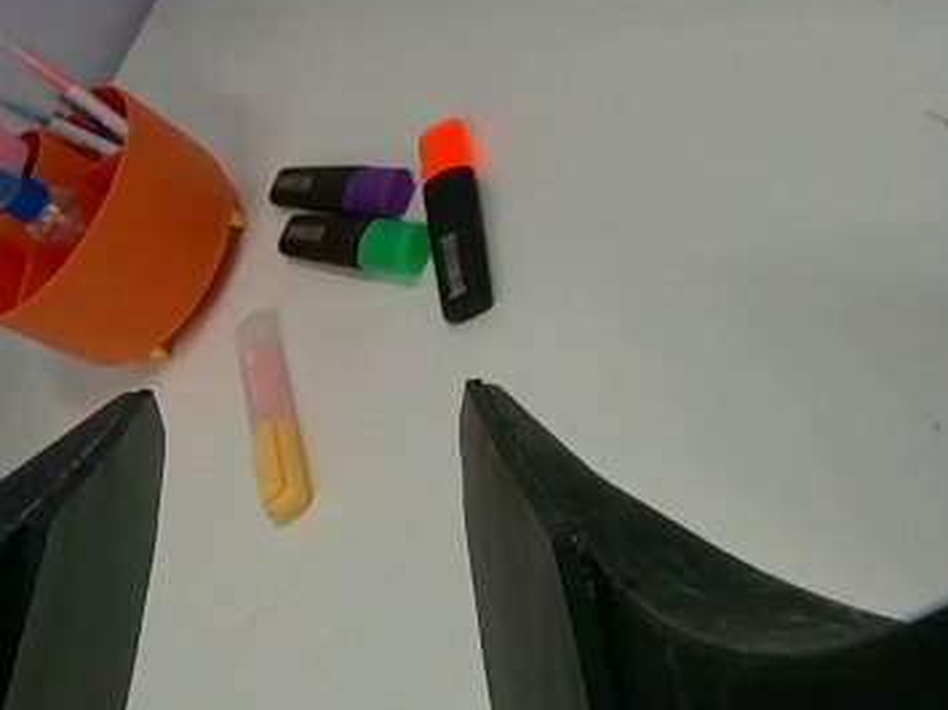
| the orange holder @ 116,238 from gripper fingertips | 409 millimetres |
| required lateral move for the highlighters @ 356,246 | right |
